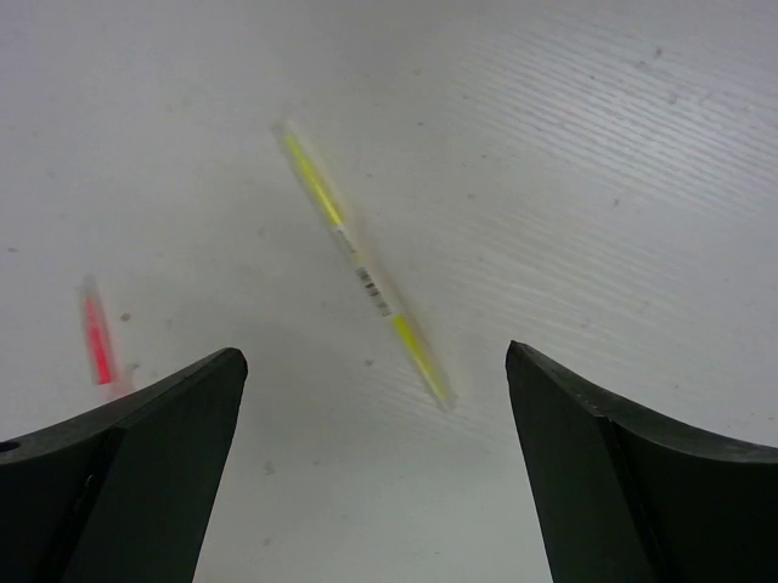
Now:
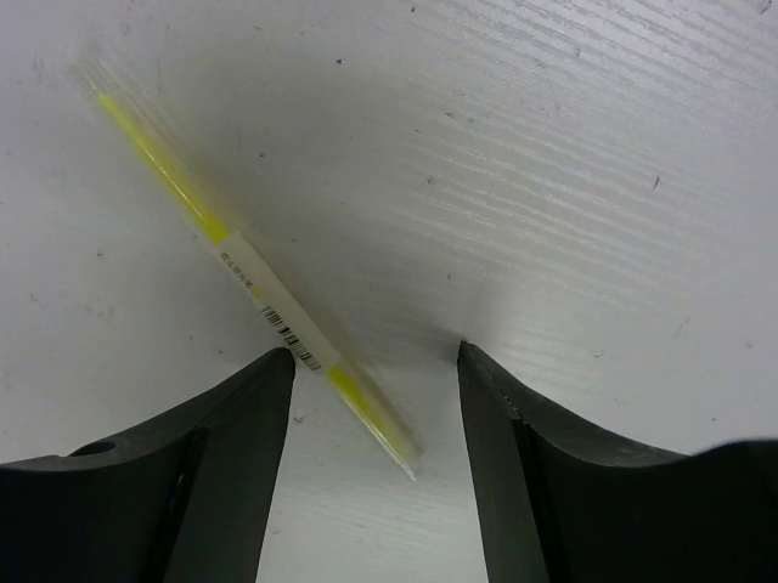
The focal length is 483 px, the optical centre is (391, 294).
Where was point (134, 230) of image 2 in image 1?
[287, 215]
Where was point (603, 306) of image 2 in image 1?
[585, 284]
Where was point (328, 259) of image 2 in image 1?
[404, 240]
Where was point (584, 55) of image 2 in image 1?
[565, 123]
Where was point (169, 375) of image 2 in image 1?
[288, 317]
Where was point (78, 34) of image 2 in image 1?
[281, 103]
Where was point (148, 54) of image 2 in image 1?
[317, 114]
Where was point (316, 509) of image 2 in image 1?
[373, 437]
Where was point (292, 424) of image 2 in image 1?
[365, 361]
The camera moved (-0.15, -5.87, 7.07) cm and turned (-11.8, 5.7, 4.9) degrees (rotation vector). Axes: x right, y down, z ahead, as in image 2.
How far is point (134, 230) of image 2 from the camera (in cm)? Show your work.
In image 1: (287, 215)
Lens distortion: small
Corrected for the turn = (287, 215) rotated by (11.8, -5.7, -4.9) degrees = (216, 116)
Shift in y = 116 - 230 = -114 px
Pixels from centre = 116 - 294 = -178 px
Depth = (focal length * move down - pixels from centre * move ahead) / shift = (483 * (-5.87) - (-178) * 7.07) / (-114) = (-2835.21 - (-1258.46)) / (-114) = -1576.75 / (-114) = 13.8 cm
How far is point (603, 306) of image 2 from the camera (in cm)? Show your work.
In image 1: (585, 284)
Lens distortion: small
Corrected for the turn = (585, 284) rotated by (11.8, -5.7, -4.9) degrees = (530, 170)
Shift in y = 170 - 306 = -136 px
Pixels from centre = 170 - 294 = -124 px
Depth = (focal length * move down - pixels from centre * move ahead) / shift = (483 * (-5.87) - (-124) * 7.07) / (-136) = (-2835.21 - (-876.68)) / (-136) = -1958.53 / (-136) = 14.4 cm
